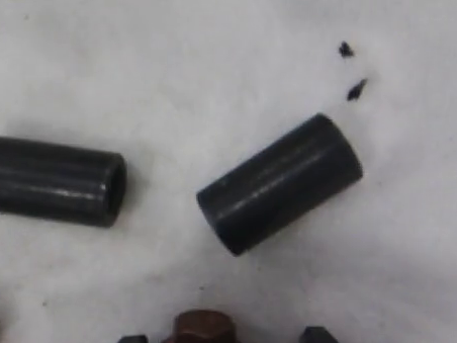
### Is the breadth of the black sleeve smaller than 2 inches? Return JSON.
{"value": true}

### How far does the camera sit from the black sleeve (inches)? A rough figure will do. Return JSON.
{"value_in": 4}

